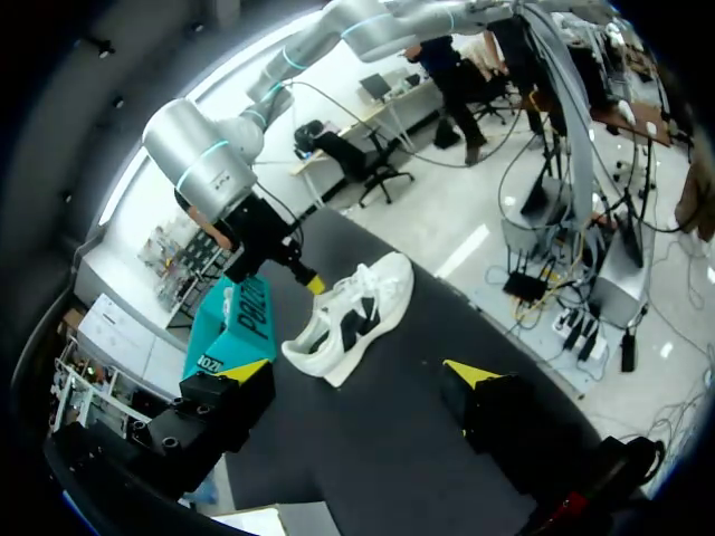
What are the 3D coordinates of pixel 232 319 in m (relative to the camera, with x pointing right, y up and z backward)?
(-0.308, -0.113, -0.514)

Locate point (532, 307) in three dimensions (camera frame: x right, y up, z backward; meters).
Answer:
(0.751, -0.146, -0.810)

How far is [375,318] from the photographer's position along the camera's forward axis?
1.284 feet

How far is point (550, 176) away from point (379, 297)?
1223mm

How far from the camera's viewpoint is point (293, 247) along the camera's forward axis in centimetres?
32.2

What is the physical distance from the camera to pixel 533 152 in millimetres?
1500

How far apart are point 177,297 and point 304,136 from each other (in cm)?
288.5

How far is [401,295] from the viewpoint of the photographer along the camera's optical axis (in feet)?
1.246

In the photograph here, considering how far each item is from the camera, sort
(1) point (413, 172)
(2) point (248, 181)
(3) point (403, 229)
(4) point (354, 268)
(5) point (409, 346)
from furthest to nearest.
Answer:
(1) point (413, 172)
(3) point (403, 229)
(4) point (354, 268)
(5) point (409, 346)
(2) point (248, 181)

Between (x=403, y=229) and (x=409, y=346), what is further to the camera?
(x=403, y=229)

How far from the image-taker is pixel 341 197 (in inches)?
126.98

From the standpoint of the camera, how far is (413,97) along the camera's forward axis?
299.2 cm

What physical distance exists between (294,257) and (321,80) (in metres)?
3.436

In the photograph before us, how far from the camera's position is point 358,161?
200.2cm

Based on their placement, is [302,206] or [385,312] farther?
[302,206]

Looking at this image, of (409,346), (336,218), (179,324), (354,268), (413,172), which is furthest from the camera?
(179,324)

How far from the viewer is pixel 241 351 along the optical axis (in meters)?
0.505

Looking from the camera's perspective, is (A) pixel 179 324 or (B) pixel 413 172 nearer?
(B) pixel 413 172

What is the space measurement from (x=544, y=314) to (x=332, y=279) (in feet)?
2.871

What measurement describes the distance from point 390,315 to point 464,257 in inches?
46.02

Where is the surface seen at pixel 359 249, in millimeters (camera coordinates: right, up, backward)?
(2, 67, -650)

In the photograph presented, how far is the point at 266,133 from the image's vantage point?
2.568 m

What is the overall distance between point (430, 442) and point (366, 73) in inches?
156.74
